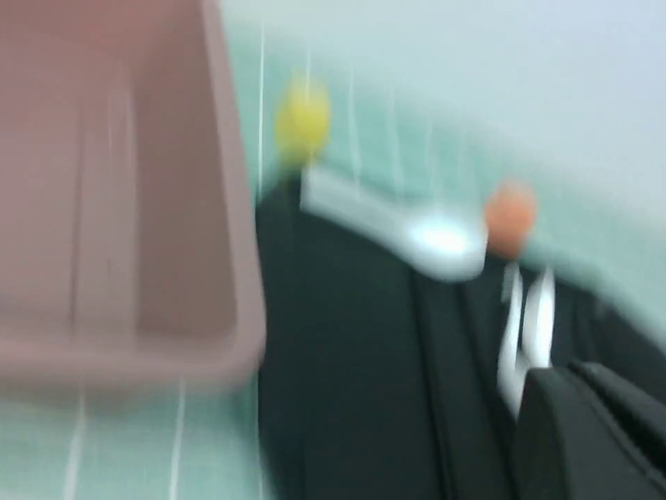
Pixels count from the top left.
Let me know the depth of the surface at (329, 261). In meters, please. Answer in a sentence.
The camera is separated from the surface at (329, 261) by 0.494 meters.
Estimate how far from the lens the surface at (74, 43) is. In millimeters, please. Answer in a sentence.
From the lens, the surface at (74, 43) is about 487 millimeters away.
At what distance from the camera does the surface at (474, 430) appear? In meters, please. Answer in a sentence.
From the viewpoint of this photo, the surface at (474, 430) is 0.447 meters away.
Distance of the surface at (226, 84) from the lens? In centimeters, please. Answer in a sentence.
From the viewpoint of this photo, the surface at (226, 84) is 40.2 centimeters away.
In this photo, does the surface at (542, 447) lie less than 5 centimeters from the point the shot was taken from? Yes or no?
no
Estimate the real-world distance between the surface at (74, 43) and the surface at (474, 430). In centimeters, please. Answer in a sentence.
A straight line from the surface at (74, 43) to the surface at (474, 430) would be 41.9 centimeters long.
